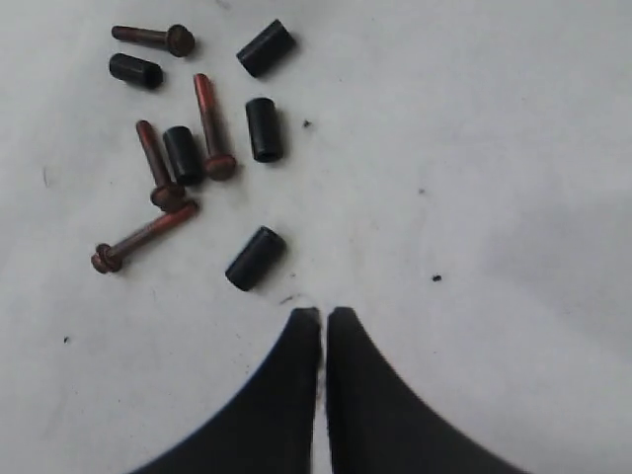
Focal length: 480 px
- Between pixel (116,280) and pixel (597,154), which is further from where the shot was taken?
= pixel (116,280)
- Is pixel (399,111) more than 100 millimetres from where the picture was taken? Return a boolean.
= true
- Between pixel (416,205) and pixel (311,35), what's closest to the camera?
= pixel (416,205)
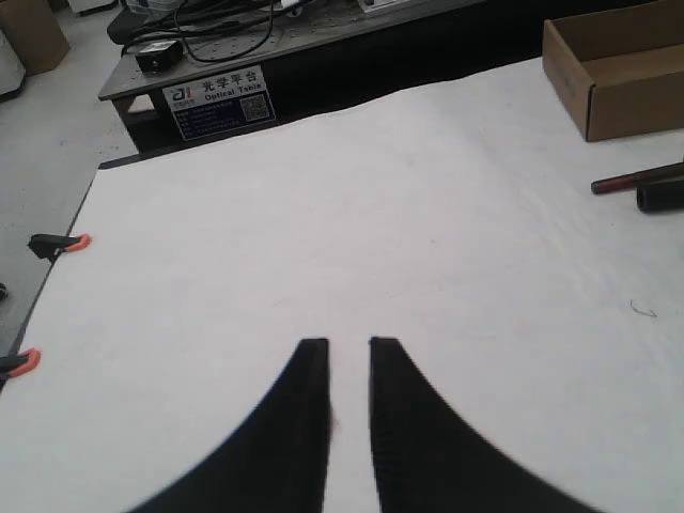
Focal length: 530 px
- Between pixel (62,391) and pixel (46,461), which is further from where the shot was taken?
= pixel (62,391)
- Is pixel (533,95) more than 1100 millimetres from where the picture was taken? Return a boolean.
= false
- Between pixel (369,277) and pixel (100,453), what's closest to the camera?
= pixel (100,453)
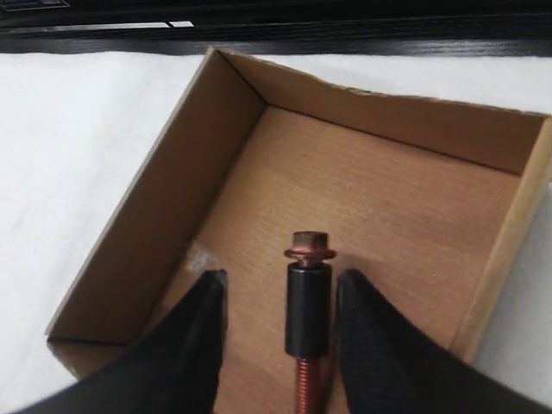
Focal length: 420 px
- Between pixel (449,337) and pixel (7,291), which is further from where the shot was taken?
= pixel (7,291)
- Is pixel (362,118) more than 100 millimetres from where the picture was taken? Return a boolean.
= true
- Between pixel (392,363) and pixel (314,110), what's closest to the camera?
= pixel (392,363)
